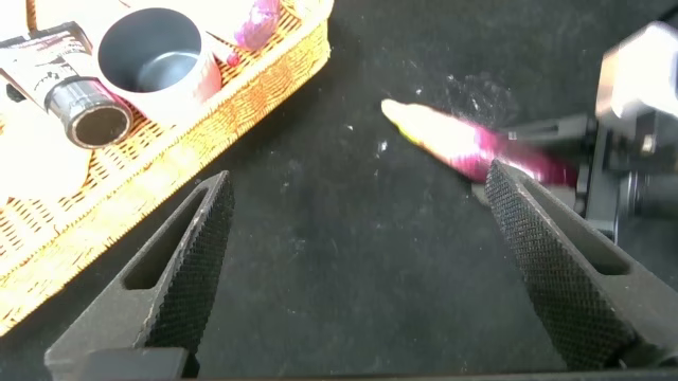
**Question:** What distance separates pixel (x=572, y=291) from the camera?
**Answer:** approx. 3.1 inches

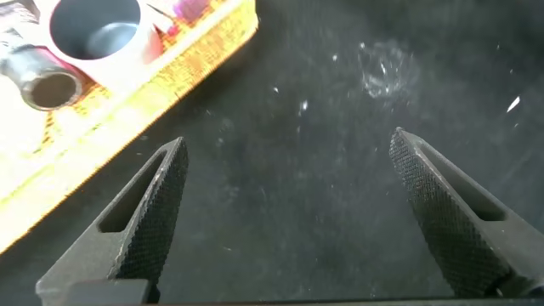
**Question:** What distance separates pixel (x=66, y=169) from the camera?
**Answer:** approx. 9.2 inches

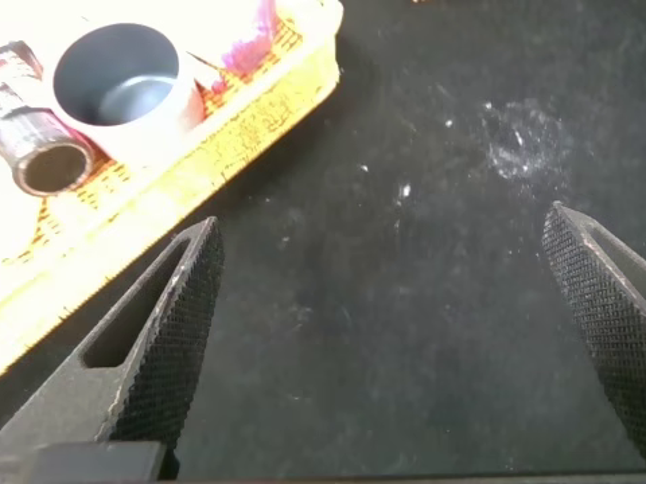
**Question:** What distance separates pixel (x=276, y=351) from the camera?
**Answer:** approx. 11.5 inches

